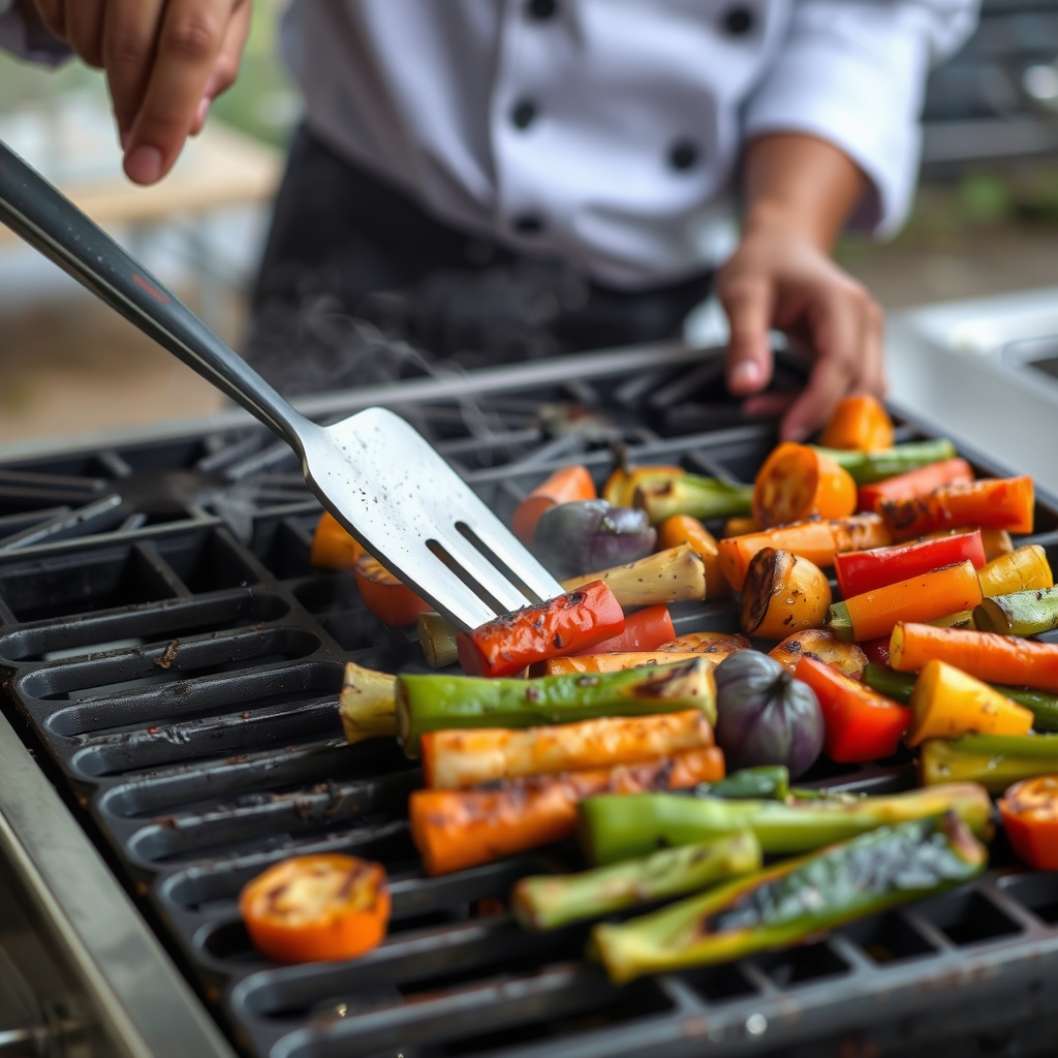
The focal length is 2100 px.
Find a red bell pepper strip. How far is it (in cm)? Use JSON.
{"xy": [540, 631], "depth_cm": 70.9}
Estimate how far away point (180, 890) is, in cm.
61.9
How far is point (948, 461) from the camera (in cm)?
86.0
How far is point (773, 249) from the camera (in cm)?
101.2
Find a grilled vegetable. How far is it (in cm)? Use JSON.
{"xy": [766, 820], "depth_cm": 62.4}
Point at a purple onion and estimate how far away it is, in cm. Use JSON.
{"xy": [765, 714], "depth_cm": 65.6}
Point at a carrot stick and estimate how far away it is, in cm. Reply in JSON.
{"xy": [535, 807], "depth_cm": 62.5}
